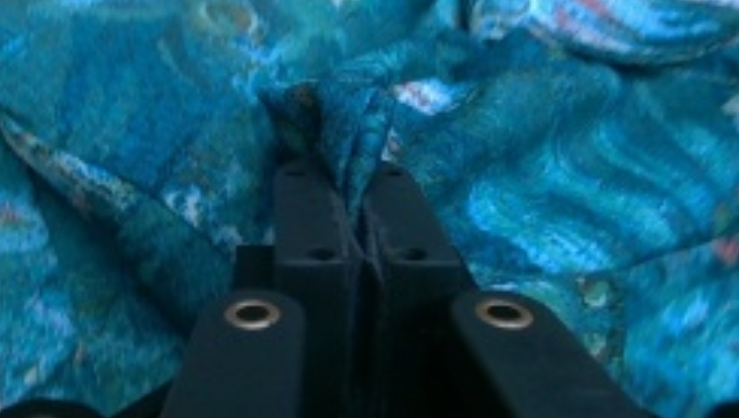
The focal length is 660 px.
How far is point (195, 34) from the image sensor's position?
138 millimetres

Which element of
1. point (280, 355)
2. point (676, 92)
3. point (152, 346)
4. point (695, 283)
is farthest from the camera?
point (676, 92)

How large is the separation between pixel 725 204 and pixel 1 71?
0.162 meters

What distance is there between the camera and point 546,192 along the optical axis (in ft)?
0.492

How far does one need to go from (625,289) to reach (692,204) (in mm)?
41

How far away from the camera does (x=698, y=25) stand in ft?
0.681

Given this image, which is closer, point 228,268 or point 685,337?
point 228,268

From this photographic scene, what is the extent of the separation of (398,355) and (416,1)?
123 mm

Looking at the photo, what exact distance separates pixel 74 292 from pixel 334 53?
0.088 metres

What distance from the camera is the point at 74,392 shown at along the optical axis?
8.4cm

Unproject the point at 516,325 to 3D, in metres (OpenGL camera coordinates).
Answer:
(0.015, -0.012, -0.073)

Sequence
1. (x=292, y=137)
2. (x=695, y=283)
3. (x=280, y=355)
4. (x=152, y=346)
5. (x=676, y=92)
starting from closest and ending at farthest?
(x=280, y=355) < (x=152, y=346) < (x=292, y=137) < (x=695, y=283) < (x=676, y=92)

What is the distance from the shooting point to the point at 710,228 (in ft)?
0.526

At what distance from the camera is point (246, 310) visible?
2.86 inches

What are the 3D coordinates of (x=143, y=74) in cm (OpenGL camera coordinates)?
(-4.5, 2.7, -12.4)

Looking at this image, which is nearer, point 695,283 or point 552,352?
point 552,352

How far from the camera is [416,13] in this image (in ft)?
0.578

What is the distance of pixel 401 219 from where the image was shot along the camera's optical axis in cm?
8.9

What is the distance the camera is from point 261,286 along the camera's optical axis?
8.2 cm

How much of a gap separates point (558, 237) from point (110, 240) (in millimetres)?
89

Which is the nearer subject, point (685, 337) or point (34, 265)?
point (34, 265)

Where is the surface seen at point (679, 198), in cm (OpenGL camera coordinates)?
(7.1, 0.3, -16.4)
